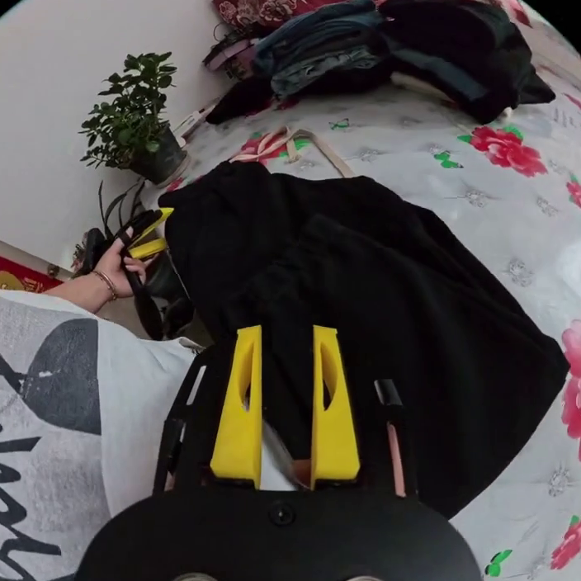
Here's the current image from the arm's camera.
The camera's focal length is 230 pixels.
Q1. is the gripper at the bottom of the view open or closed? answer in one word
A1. open

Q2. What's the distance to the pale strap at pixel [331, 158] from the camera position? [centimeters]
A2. Approximately 40.5 cm

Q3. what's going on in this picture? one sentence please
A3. a black garment is laid out on a floral-patterned cover in front of a gripper with yellow fingers, with a person's hand holding another yellow-tipped tool on the left, a potted plant nearby and a pile of dark clothes at the back.

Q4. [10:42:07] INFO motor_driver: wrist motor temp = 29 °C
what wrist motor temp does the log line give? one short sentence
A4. the log gives a wrist motor temp of 29 °c.

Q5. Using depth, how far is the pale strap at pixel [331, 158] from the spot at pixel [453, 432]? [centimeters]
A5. Approximately 45.1 cm

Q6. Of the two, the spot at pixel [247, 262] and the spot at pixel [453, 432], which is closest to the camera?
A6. The spot at pixel [453, 432]

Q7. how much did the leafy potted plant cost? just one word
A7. unknown

